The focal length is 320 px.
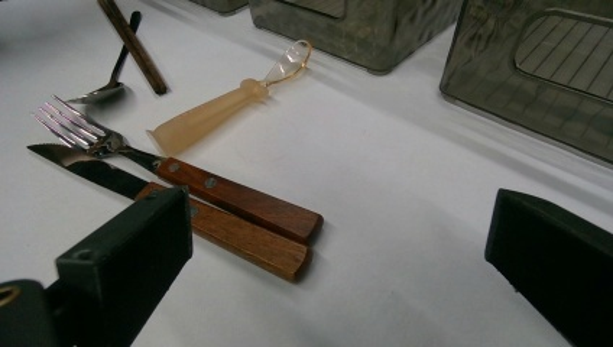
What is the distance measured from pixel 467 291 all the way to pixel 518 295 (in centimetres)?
1.9

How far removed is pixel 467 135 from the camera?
17.8cm

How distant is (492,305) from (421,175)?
0.219 ft

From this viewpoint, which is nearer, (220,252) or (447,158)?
(220,252)

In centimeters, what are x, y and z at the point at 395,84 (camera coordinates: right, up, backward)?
(6.1, 6.1, -21.4)

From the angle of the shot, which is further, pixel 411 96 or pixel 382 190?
pixel 411 96

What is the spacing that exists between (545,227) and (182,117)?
184mm

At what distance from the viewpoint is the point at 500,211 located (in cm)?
8.6

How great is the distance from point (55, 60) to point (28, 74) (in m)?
0.026

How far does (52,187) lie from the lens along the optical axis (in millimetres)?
184

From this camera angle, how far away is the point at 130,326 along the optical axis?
0.204 ft

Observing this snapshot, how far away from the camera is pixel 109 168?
7.11 inches

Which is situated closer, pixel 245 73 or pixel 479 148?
pixel 479 148

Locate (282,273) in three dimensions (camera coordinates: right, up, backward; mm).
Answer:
(-10, -41, -129)

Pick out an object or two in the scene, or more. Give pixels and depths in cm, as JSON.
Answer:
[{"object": "translucent amber spoon", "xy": [217, 112], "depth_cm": 20.1}, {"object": "fork", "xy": [239, 198], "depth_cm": 15.2}, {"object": "knife", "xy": [246, 242], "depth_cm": 13.6}]

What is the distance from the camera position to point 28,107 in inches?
9.53

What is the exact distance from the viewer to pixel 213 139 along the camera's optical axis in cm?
19.6

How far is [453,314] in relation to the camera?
118 millimetres
